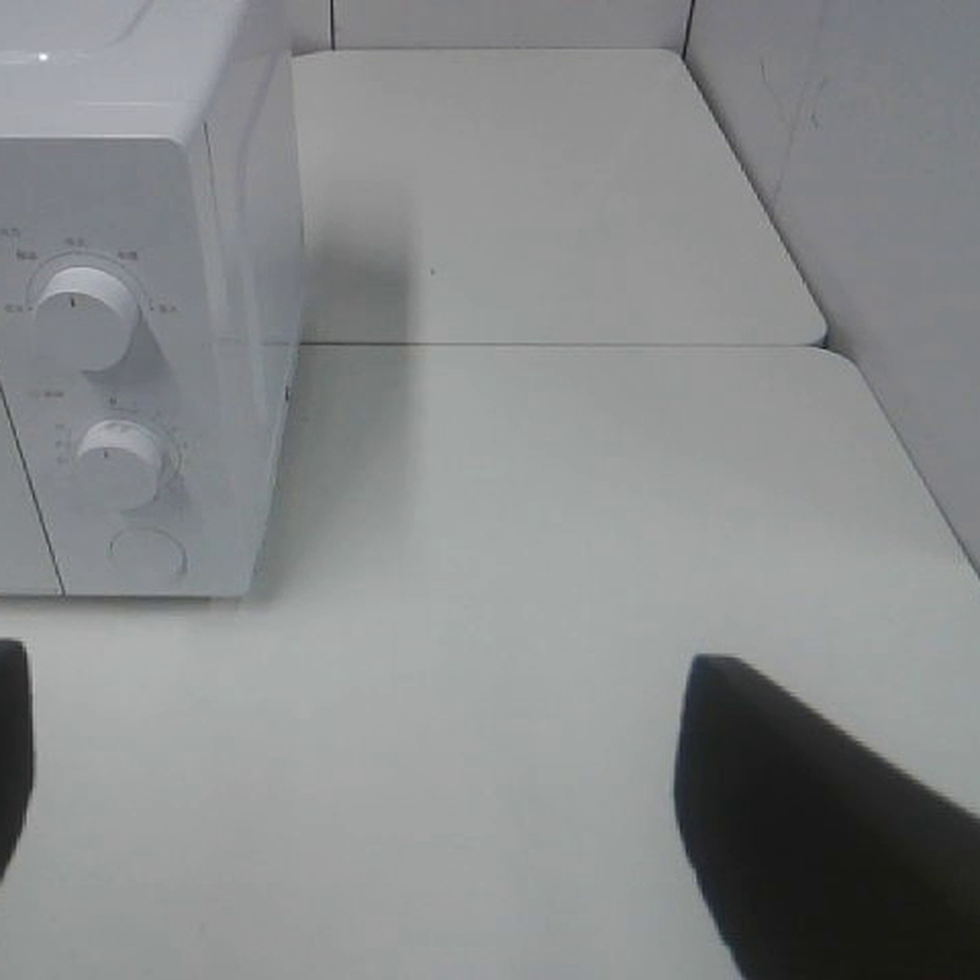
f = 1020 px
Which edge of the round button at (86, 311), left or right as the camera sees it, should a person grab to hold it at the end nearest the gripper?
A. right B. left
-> A
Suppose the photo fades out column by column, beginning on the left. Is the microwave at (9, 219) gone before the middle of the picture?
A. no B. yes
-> B
